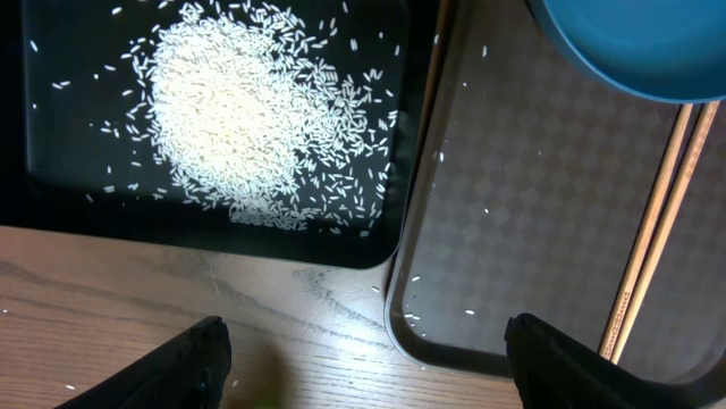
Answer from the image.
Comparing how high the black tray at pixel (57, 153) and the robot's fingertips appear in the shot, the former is higher.
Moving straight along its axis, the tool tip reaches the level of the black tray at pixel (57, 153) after 169 mm.
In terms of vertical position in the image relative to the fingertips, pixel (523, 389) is further down.
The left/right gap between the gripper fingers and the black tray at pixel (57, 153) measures 212 mm left.
